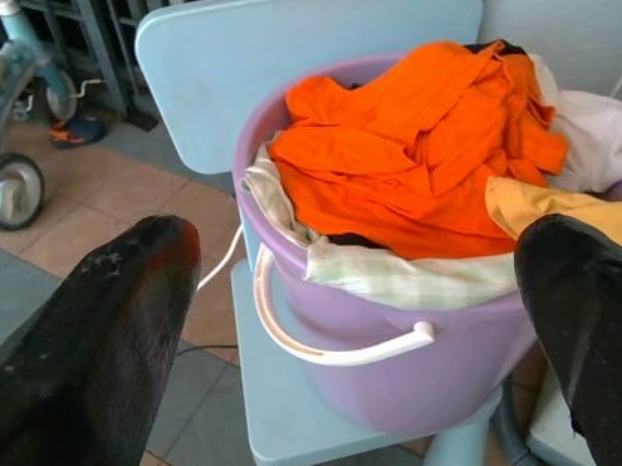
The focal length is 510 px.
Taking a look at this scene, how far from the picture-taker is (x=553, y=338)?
0.09 meters

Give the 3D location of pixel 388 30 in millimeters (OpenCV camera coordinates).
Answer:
(84, -217, 537)

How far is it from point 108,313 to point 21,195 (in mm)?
1262

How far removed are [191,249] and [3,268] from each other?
1.21m

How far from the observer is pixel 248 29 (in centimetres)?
51.1

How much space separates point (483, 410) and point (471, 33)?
0.44 metres

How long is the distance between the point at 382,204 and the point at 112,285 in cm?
31.3

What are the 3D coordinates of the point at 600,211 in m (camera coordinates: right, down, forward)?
(0.177, -0.013, 0.304)

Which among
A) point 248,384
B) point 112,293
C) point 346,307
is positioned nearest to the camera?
point 112,293

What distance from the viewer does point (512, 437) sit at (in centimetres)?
85.0

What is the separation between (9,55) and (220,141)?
963 millimetres

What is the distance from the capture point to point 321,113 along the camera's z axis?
463 millimetres

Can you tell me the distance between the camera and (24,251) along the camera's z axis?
115.1 centimetres

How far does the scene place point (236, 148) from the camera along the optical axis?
1.404 feet

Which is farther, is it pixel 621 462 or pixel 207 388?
pixel 207 388

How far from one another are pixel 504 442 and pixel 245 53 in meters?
0.75

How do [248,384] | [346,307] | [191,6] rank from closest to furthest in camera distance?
[346,307], [191,6], [248,384]

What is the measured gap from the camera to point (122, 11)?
1301 mm

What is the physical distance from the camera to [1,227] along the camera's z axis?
113.6cm

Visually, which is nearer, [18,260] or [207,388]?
[207,388]

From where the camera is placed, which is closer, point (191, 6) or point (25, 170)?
point (191, 6)

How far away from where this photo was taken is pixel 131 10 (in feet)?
4.17

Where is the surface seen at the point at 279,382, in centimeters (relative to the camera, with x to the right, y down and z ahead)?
(-3.6, 17.8, 61.6)
